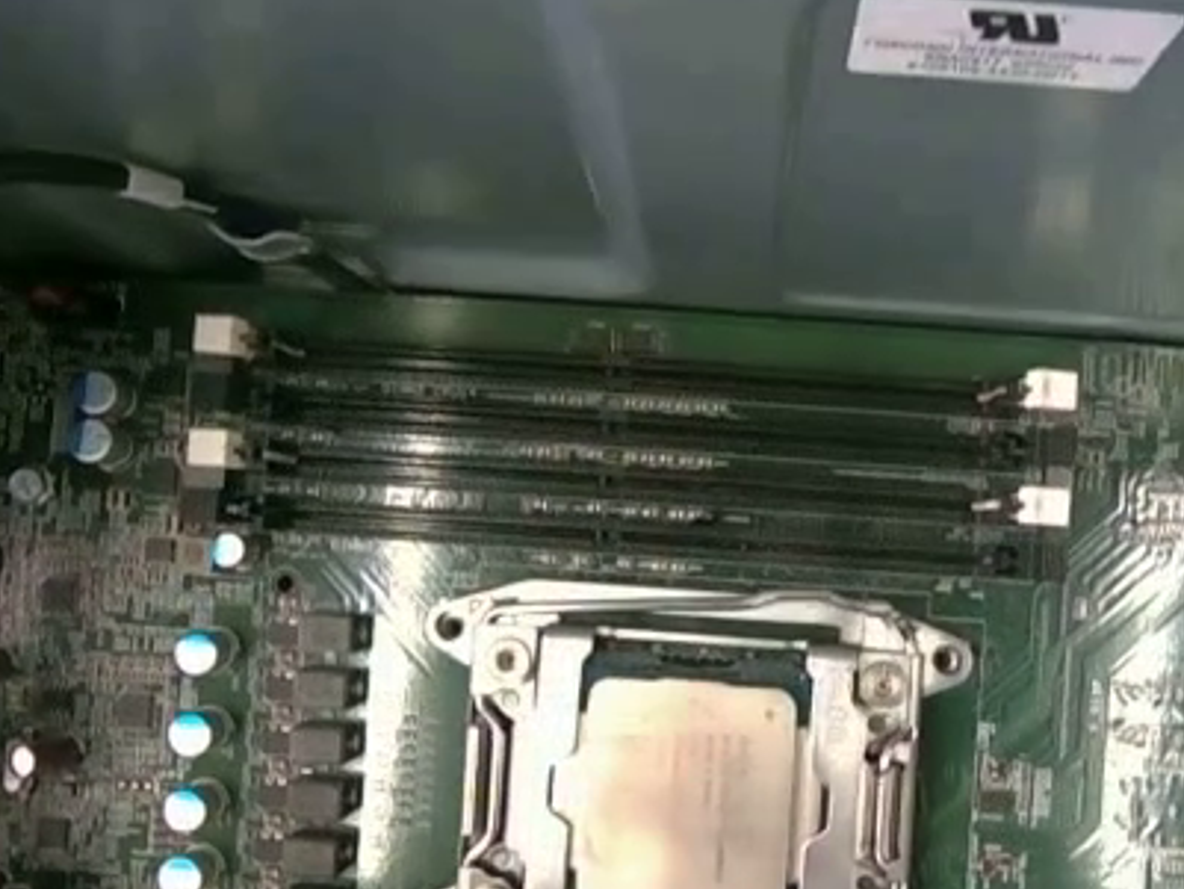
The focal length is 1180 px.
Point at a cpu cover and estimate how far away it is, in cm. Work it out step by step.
Location: (890, 784)
Edge pixels: (469, 780), (914, 803)
Size in the image = sqrt((914 - 469)^2 + (803 - 780)^2) = 446 px
Real size ≈ 8.2 cm
Distance = focal length * real size / size in the image = 1180 * 8.2 / 446 = 21.7 cm
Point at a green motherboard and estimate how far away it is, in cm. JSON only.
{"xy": [1179, 728], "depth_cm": 22.2}
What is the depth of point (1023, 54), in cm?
11.6
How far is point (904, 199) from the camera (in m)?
0.16
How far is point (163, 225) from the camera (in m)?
0.20
